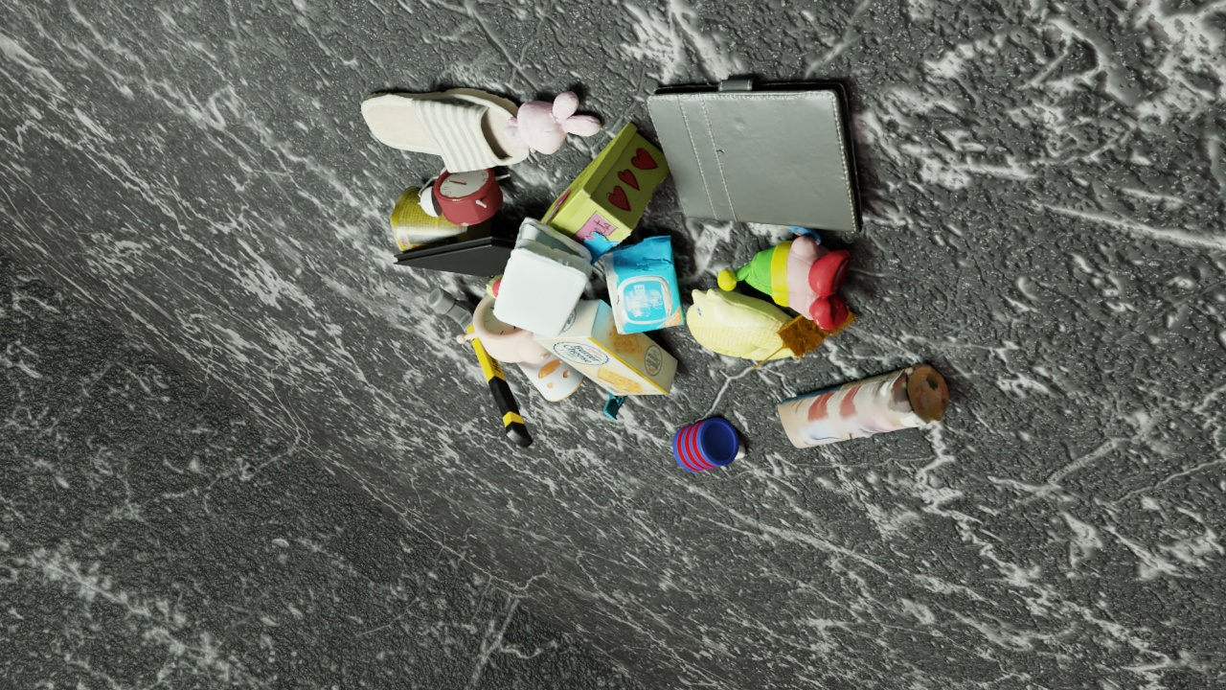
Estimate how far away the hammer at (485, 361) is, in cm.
135.4
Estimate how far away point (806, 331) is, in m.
1.022
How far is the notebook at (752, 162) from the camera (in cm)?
89.3
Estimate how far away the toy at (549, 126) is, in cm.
99.9
